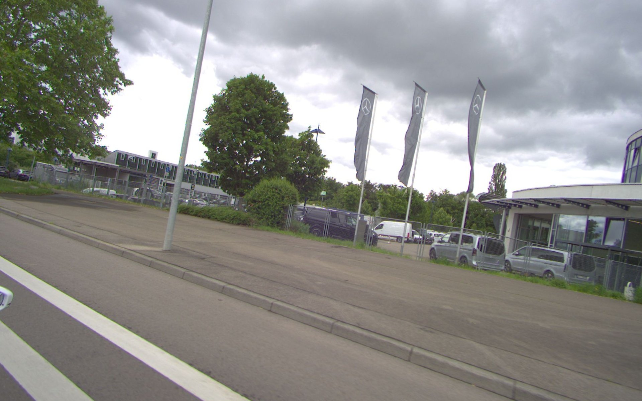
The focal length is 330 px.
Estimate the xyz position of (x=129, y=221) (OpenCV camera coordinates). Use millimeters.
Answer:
(-7242, 437, 12381)

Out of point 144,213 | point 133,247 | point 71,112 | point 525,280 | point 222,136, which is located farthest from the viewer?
point 71,112

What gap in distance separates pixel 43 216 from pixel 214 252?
6.50 m

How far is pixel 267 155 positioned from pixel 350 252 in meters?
10.7

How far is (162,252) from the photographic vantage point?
7258 millimetres

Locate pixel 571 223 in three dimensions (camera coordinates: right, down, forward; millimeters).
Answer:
(17500, 958, 23135)

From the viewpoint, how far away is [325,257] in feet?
33.6

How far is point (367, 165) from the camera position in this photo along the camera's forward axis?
1725 cm

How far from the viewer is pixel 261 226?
734 inches

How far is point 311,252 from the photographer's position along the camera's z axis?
11332 millimetres

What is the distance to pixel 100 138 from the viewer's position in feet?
86.2

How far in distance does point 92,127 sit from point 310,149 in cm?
1656

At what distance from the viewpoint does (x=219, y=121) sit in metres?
20.8

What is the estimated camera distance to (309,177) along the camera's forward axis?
92.6 ft

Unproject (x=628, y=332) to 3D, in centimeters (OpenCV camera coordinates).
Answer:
(561, 217, 604)

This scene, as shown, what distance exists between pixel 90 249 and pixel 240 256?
3.14 metres

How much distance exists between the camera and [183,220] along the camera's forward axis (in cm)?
1720

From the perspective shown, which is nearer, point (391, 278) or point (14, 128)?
point (391, 278)

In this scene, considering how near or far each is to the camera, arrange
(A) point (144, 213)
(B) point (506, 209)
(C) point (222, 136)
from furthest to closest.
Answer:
(B) point (506, 209)
(C) point (222, 136)
(A) point (144, 213)

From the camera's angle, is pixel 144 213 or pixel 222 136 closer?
pixel 144 213

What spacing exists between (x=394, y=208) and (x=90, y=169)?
167ft

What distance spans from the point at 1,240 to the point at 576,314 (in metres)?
12.2
